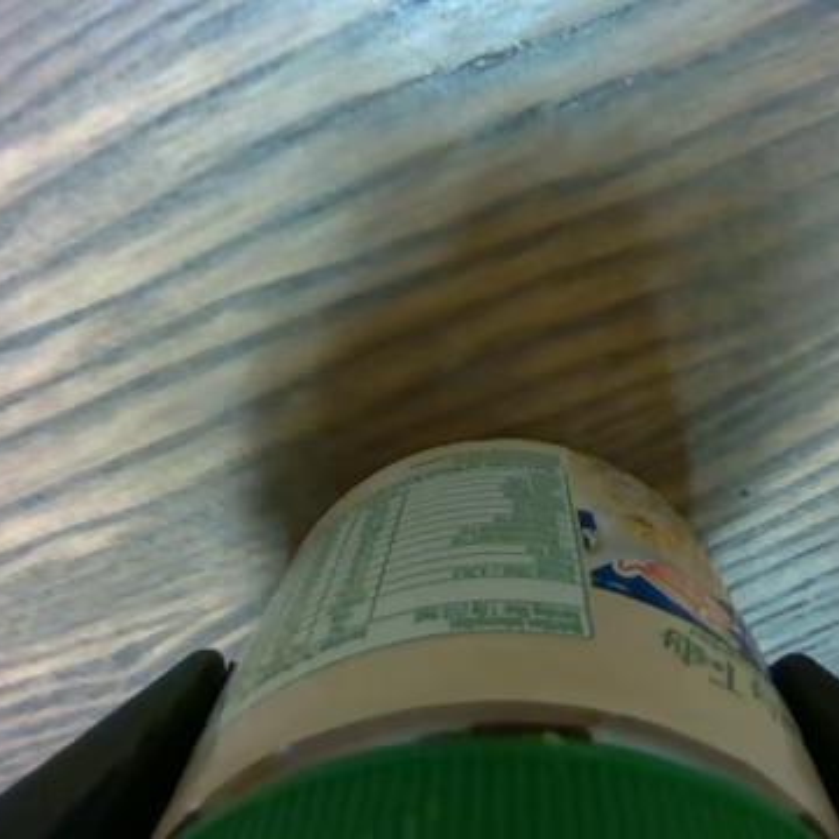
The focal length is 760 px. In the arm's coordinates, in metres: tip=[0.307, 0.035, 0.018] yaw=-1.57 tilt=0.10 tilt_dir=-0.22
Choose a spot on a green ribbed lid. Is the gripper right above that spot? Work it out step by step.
Green ribbed lid: pixel (499, 788)
Spot straight below the gripper: (512, 580)
Gap right in the image ≈ -0.002 m
Gap up in the image ≈ 0.021 m (measured in the arm's xy plane; from this camera angle, the point appears below the landing spot)
Image right, in the arm's axes = (cos(yaw), sin(yaw)) = (cos(-1.57), sin(-1.57)) = (0.001, -1.000)
Image up, in the arm's axes = (-sin(yaw), cos(yaw)) = (1.000, 0.001)
Move = gap right × image right + gap up × image up = -0.002 × (0.001, -1.000) + 0.021 × (1.000, 0.001) = (0.021, 0.002) m
Goal = tip + move = (0.307, 0.035) + (0.021, 0.002) = (0.328, 0.037) m
Length of the move = √(0.021² + 0.002²) = 0.021 m
Lined up (within 0.02 m)? 0.021 ≥ 0.02, so no
